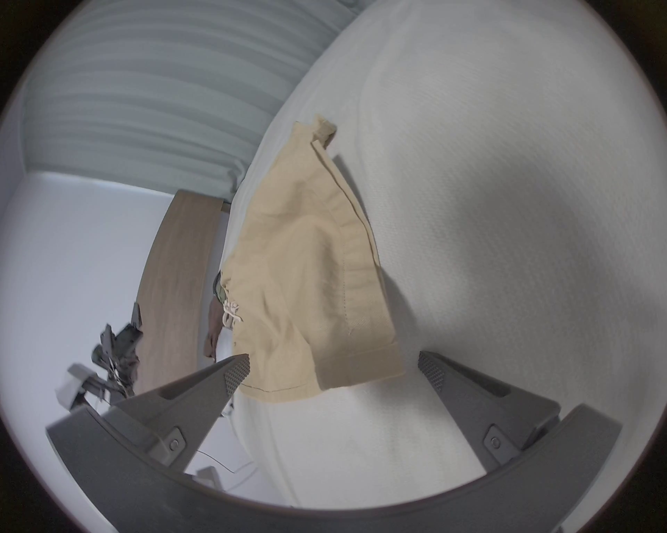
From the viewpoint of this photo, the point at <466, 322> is 63 millimeters away.
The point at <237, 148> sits 976 millimeters from the camera.
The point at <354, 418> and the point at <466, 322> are 96 millimeters apart.
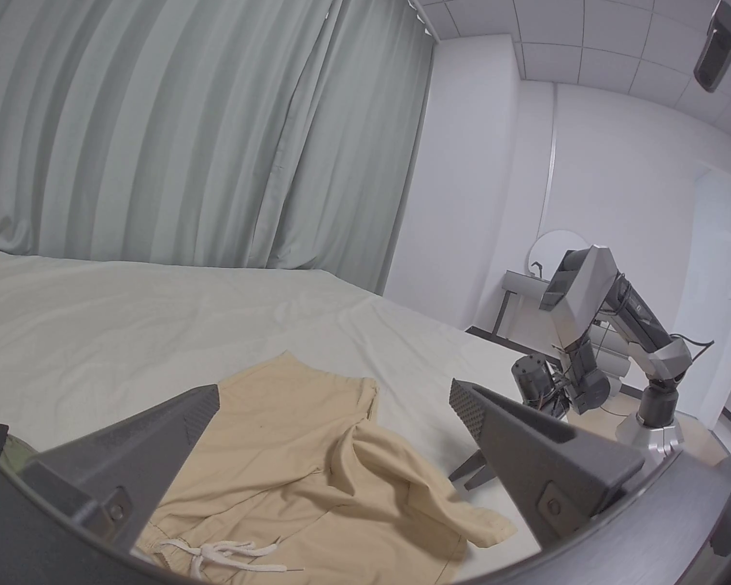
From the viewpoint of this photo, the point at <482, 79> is 1760 millimeters away.
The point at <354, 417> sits 402 millimeters from the camera.
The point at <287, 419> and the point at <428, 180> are 2247 millimeters apart.
